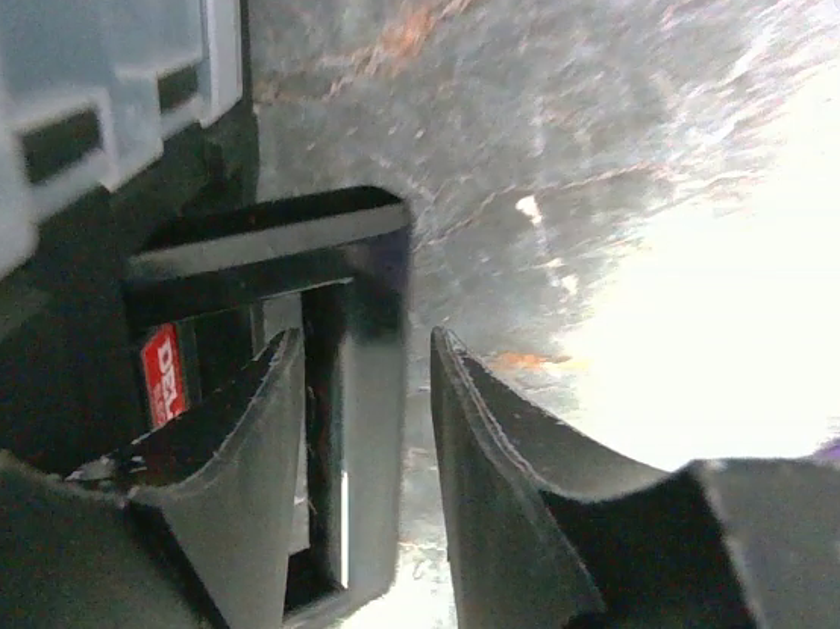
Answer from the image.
Prompt: Does reaching the red label mean moving the hand left or right? Tell me briefly.
Response: My answer: left.

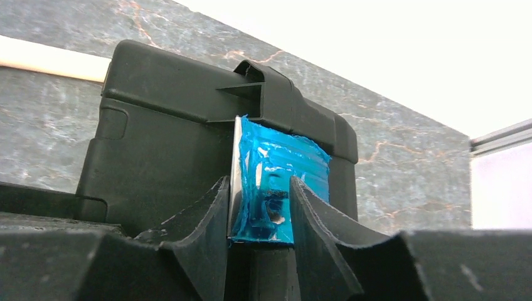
Prompt: Does reaching the beige cylindrical handle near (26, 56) mean moving the hand left or right? Tell me briefly.
Response: My answer: left.

